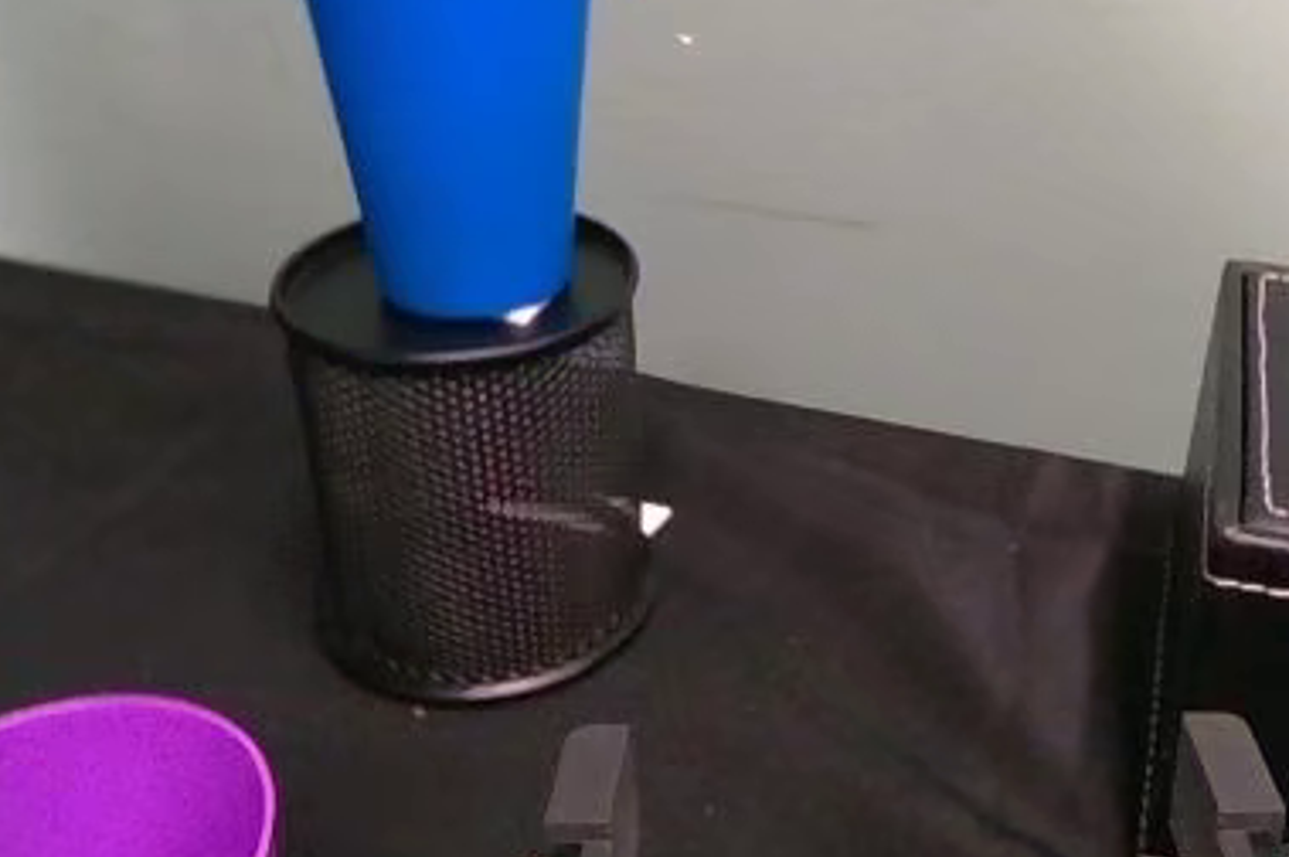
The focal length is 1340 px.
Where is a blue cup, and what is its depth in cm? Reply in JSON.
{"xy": [450, 8], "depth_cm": 25.9}
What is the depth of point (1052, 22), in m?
0.635
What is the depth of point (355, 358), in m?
0.281
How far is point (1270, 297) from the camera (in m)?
0.328
